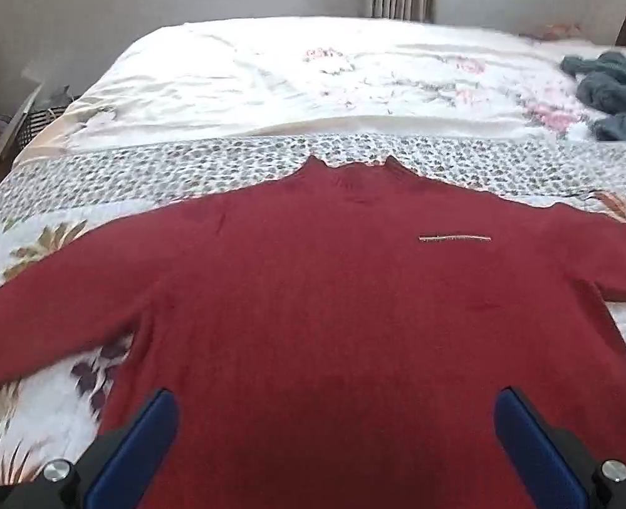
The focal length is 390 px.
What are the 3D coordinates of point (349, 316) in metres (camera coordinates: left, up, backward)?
(-0.031, -0.052, -0.319)

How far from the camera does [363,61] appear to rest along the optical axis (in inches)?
35.00

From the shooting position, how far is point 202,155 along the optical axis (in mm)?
567

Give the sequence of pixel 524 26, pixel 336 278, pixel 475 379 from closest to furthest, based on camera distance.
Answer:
pixel 475 379 → pixel 336 278 → pixel 524 26

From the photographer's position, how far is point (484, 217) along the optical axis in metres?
0.427

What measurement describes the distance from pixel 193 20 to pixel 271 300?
72.87 inches

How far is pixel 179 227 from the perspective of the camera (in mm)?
410

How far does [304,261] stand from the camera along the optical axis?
1.216 feet

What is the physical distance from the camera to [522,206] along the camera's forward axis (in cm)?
45.4

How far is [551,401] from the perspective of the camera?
0.251 m

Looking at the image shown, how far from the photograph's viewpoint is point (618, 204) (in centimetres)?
44.2

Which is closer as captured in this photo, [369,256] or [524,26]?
[369,256]

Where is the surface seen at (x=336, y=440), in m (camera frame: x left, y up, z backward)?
(-0.015, -0.125, -0.238)

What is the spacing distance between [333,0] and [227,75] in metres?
1.128

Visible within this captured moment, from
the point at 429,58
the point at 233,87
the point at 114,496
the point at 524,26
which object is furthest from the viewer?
the point at 524,26

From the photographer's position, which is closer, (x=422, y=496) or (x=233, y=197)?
(x=422, y=496)

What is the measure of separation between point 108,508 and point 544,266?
421 mm

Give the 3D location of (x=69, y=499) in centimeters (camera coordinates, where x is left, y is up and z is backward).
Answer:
(5.4, -5.1, -5.8)

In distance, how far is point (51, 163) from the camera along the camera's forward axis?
56.4 cm

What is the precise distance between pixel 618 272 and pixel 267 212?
1.372 feet

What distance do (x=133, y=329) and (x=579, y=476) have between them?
33.1cm

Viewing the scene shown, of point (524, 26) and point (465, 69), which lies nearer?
point (465, 69)

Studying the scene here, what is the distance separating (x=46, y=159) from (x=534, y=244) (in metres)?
0.792
